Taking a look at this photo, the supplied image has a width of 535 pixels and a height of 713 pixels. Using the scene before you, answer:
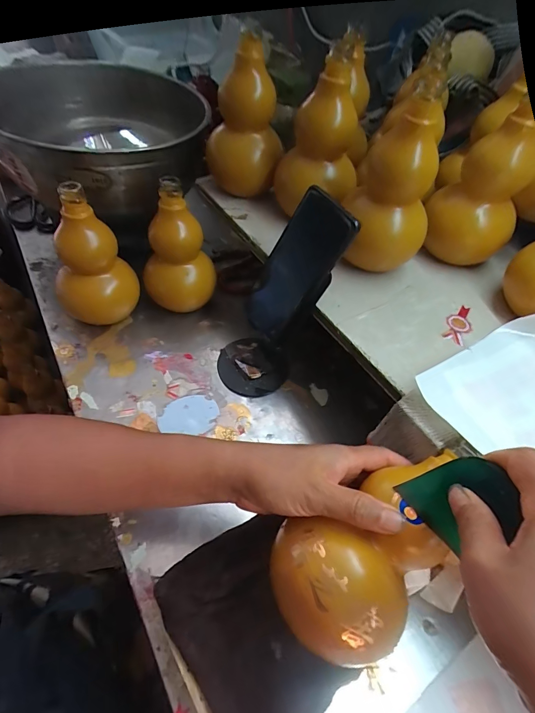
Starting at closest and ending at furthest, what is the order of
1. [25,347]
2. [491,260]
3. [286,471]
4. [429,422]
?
[286,471], [429,422], [491,260], [25,347]

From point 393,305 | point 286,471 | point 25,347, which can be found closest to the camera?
point 286,471

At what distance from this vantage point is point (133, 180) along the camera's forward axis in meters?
0.44

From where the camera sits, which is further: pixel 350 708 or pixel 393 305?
pixel 393 305

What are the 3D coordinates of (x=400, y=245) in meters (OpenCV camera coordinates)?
(0.147, -0.123, 0.394)

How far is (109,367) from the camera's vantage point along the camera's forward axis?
0.45m

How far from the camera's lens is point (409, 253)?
1.318ft

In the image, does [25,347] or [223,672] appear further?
[25,347]

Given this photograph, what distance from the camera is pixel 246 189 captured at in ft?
1.78

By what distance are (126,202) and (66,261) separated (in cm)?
12.1

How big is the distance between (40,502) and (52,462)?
0.136 ft

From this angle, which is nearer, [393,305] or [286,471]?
[286,471]

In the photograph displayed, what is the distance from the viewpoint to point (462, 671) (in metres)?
0.31

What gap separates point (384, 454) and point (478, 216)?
0.950 ft

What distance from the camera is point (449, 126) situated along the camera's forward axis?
53.0 centimetres

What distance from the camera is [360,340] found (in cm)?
35.7

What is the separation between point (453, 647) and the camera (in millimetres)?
320

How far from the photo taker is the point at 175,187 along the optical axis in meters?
0.42

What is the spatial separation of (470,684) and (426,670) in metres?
0.04

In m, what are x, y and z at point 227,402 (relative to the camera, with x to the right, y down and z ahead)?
(-0.049, 0.057, 0.441)

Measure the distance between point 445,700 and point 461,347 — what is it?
0.30 meters

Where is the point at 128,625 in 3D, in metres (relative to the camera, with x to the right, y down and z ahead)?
(-0.147, 0.285, 0.378)

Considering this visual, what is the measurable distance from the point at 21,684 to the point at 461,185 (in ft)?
1.91
